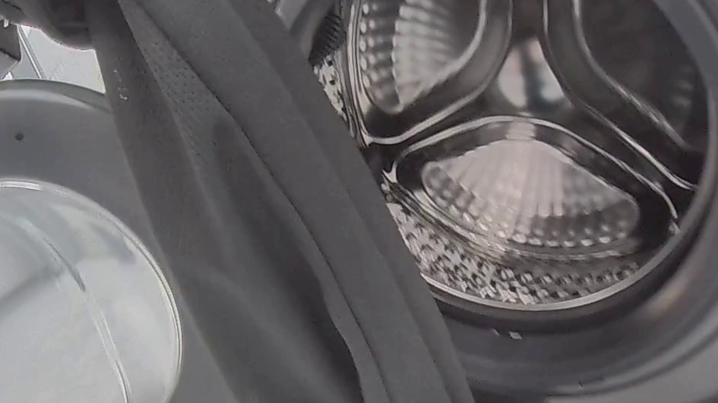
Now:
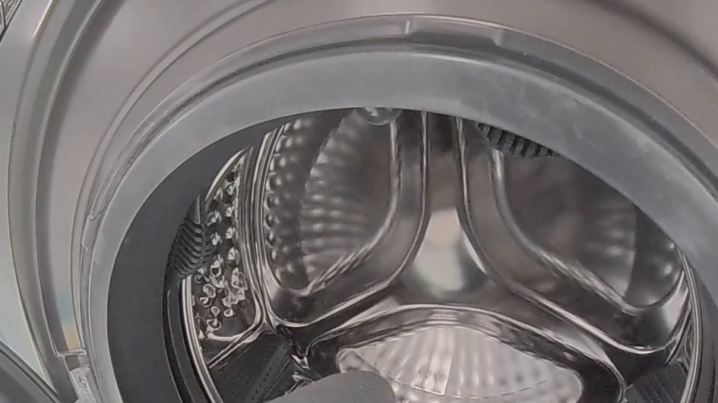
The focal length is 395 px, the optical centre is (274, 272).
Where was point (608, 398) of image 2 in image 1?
[661, 227]
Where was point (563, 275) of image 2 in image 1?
[633, 109]
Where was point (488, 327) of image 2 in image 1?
[563, 146]
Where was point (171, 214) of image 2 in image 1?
[326, 2]
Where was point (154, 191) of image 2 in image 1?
out of view
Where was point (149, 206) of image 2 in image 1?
out of view
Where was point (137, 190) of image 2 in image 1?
out of view
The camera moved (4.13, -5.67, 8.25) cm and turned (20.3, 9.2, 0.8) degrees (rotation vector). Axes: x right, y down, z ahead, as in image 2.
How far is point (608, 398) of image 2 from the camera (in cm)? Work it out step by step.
Match in image 1: (661, 227)
Lens distortion: too large to triangulate
Depth by eye: about 32.1 cm
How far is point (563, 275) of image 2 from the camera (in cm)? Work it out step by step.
Match in image 1: (633, 109)
Lens distortion: too large to triangulate
Depth by eye: about 31.8 cm
